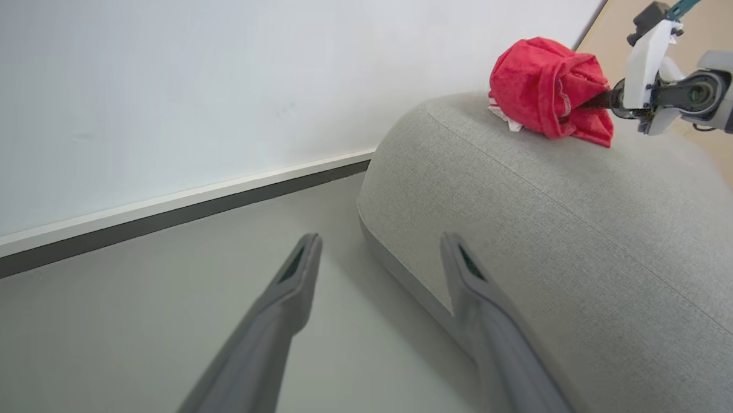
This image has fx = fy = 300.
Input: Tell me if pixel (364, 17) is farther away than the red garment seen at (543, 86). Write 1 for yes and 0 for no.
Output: 1
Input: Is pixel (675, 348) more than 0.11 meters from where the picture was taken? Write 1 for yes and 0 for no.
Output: 1
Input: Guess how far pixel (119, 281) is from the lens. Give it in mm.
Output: 450 millimeters.
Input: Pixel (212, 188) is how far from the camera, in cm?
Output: 54.9 centimeters.
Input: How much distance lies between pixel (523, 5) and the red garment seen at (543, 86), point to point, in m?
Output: 0.739 meters.
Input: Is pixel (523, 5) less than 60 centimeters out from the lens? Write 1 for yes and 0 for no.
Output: 0
